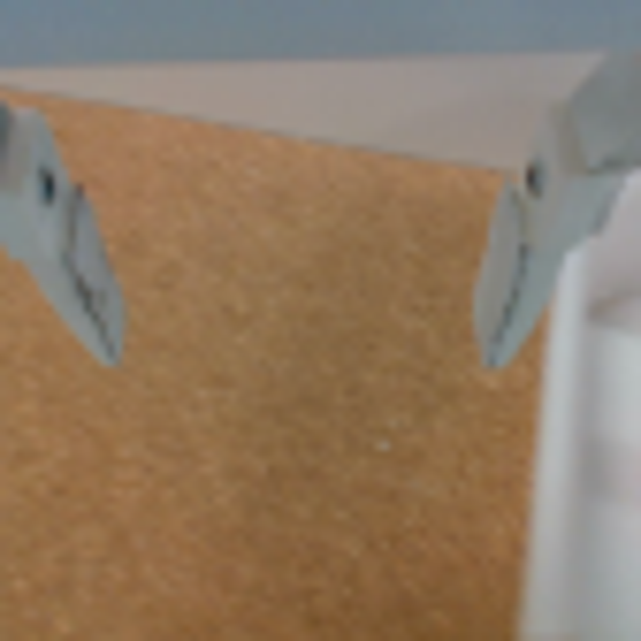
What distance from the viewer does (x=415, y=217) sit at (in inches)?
19.85

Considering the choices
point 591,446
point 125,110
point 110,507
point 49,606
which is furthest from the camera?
point 125,110

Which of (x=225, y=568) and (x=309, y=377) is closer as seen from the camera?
(x=225, y=568)

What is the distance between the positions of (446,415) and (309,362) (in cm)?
8.0

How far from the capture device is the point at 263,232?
1.613 feet

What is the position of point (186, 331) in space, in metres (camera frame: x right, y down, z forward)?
(-0.079, 0.006, 0.448)

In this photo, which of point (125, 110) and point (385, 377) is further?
point (125, 110)

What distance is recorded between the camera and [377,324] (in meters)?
0.457

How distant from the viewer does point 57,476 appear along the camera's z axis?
397 millimetres

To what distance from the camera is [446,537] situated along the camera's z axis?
1.270 feet

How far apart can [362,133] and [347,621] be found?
1.054 feet

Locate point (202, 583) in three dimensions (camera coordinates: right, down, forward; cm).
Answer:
(-5.8, 12.1, 37.0)

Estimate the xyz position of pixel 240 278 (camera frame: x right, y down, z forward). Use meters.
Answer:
(-0.052, -0.025, 0.471)

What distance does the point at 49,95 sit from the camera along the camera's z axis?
0.551 m

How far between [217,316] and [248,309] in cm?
1.8

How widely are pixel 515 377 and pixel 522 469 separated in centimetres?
5.4

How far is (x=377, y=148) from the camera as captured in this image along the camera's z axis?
54.0 cm

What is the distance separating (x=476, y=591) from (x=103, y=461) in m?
0.191

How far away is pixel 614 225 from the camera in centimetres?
43.1

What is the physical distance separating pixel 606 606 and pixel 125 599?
21.7 cm

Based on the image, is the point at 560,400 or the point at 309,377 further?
the point at 309,377

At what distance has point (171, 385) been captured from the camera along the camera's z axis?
429 mm

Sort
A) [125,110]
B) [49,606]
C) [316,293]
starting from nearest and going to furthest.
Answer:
[49,606]
[316,293]
[125,110]
